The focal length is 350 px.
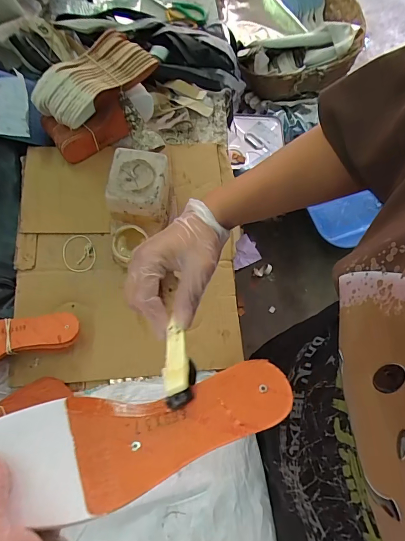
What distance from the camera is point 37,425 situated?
0.871 ft

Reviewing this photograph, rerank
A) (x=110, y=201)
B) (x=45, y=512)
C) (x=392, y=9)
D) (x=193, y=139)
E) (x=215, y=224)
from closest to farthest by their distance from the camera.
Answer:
(x=45, y=512) → (x=215, y=224) → (x=110, y=201) → (x=193, y=139) → (x=392, y=9)

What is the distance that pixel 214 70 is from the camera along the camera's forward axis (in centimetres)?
90.5

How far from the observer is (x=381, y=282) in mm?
247

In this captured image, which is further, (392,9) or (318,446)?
(392,9)

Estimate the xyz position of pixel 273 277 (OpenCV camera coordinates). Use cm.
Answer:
(30.6, 2.9, 151.8)

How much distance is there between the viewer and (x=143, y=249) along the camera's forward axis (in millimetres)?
328

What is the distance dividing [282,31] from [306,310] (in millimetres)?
1276

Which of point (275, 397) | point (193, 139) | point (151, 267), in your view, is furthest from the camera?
point (193, 139)

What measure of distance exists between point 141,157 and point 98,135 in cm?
19.1

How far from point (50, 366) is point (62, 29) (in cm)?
78.7

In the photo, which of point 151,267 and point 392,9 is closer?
point 151,267

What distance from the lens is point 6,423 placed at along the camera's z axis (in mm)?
260

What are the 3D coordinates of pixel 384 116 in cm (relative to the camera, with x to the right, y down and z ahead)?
(16.9, -14.3, 32.8)

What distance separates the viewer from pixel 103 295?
698mm

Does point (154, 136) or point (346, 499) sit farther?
point (154, 136)

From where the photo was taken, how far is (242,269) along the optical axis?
1530mm

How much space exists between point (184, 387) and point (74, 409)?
0.089m

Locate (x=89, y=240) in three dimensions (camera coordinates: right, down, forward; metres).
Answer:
(-0.234, -0.063, 0.737)

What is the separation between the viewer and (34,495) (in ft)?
0.784

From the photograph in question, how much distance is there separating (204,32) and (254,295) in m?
0.949

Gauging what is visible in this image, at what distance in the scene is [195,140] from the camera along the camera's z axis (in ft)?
2.822

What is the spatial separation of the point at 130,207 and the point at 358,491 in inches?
21.62
